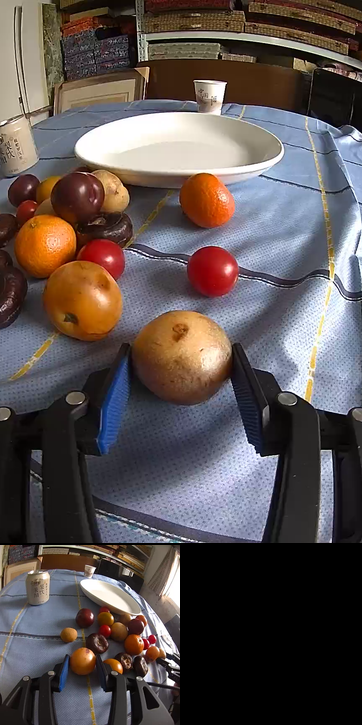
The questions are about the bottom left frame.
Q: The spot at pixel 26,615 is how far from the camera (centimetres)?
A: 15.7 cm
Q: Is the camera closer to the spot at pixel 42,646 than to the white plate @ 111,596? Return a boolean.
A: true
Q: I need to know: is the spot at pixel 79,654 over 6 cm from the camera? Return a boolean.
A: true
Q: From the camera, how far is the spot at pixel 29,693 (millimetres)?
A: 45 mm
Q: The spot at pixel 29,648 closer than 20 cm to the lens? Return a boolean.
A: true
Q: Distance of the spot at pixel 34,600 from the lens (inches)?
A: 6.6 in
